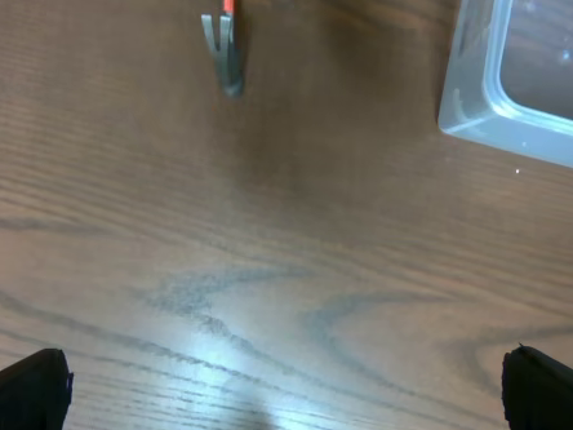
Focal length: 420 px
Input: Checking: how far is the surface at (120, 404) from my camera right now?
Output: approximately 29.0 cm
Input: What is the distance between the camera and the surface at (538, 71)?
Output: approximately 30.4 cm
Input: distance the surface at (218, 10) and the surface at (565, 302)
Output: approximately 33.0 cm
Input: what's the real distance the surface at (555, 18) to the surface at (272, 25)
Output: approximately 21.0 cm
